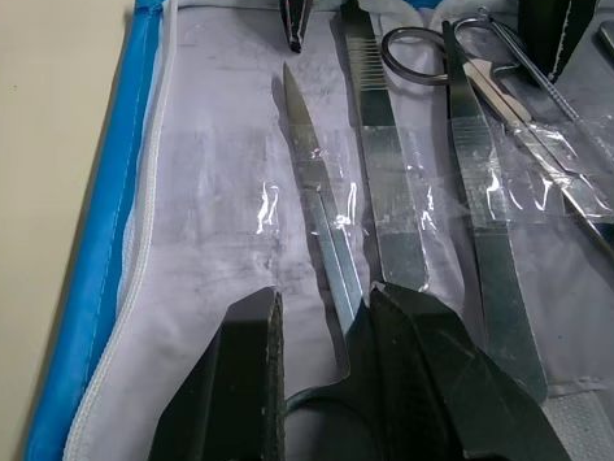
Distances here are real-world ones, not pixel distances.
Could you work out the distance between point <492, 31> and point <486, 153>?
Answer:
5.3 centimetres
Could you work out the distance between point <360, 427> and point <220, 46>?
Answer:
11.9 centimetres
Could you work out the distance between point <513, 191> and point <214, 53>?
Answer:
9.3 centimetres
farther from camera: point <513, 191> or point <214, 53>?
Answer:
Point <214, 53>
please estimate depth for point <360, 427>
Answer:
9.0 centimetres
Depth check: which is nearer the camera, point <492, 31> or point <486, 153>?
Answer:
Point <486, 153>
